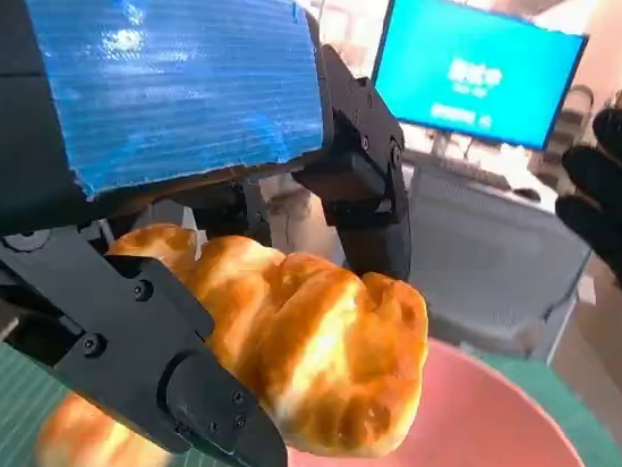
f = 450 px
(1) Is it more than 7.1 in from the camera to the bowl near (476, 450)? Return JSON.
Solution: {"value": true}
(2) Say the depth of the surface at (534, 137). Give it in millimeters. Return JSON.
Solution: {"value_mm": 1172}
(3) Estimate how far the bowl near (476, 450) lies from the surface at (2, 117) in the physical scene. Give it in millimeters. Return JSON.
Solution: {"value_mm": 355}
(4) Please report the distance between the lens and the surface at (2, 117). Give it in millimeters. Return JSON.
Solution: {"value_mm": 52}
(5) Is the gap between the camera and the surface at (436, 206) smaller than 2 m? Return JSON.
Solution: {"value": true}
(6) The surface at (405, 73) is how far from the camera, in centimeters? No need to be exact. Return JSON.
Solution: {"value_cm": 110}
